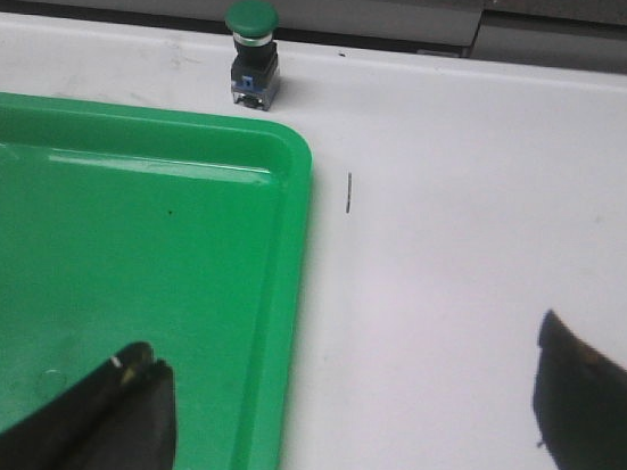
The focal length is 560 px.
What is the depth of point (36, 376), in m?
0.316
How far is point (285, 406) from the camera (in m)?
0.320
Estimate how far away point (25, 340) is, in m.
0.327
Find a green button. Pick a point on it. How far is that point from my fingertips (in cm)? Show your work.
Where the fingertips would meet: pixel (353, 379), depth ≈ 11.7 cm
Green button: pixel (253, 52), depth ≈ 41.7 cm
Forward = object depth - fingertip depth = 41.7 - 11.7 = 30.0 cm
Right of the fingertips ≈ -6.7 cm
Down from the fingertips ≈ -16.0 cm
Straight-line distance = √(forward² + right² + down²) = √(30.0² + (-6.7)² + (-16.0)²) = 34.7 cm
